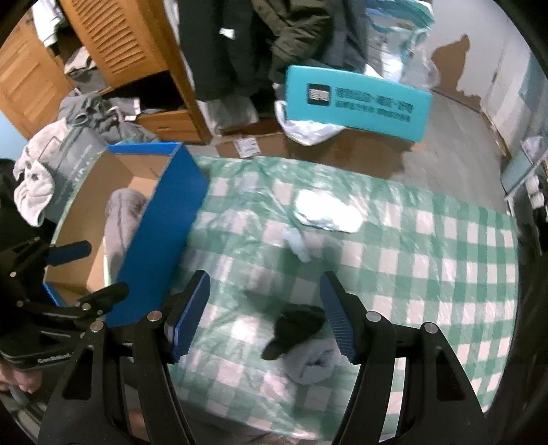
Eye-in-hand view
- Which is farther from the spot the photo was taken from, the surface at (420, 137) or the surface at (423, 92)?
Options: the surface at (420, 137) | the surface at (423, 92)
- the surface at (420, 137)
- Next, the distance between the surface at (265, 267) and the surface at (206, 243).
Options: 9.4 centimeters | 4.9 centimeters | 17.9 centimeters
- 9.4 centimeters
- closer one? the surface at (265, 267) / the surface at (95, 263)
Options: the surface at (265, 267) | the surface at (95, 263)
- the surface at (265, 267)
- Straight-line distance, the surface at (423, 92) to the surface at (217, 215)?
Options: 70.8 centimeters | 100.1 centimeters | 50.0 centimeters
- 50.0 centimeters
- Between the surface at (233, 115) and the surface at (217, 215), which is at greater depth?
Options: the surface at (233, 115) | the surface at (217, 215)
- the surface at (233, 115)
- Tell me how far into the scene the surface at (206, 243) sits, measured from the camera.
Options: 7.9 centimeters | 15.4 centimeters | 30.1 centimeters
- 30.1 centimeters
